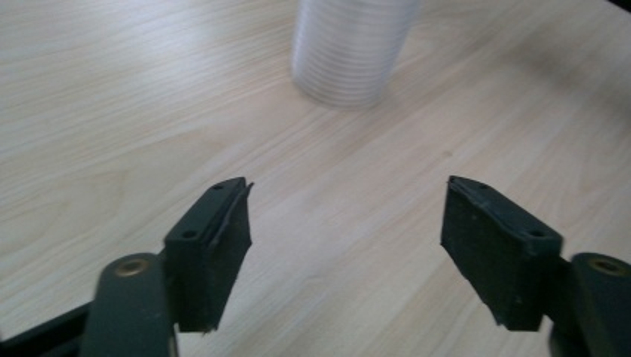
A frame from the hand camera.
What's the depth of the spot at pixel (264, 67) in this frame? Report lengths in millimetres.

Depth: 234 mm.

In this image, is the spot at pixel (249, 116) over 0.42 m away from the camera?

no

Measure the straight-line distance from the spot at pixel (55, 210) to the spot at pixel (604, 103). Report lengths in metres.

Around 0.413 m, point to point.

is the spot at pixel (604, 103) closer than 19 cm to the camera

no

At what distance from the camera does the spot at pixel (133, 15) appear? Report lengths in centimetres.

I'd estimate 24.1 cm.

